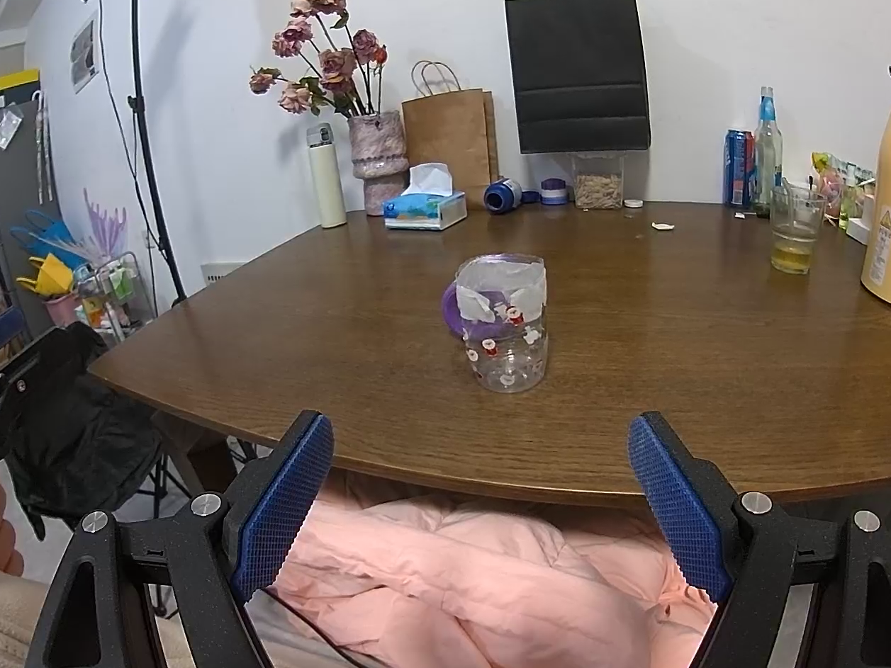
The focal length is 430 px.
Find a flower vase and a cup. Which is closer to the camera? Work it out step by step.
Flower vase: at (379, 154), depth ~ 92.1 cm
Cup: at (493, 304), depth ~ 29.8 cm
Comparison: 29.8 < 92.1
Closer to the camera: cup
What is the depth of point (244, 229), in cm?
128.1
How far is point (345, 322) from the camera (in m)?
0.481
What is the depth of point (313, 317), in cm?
50.4
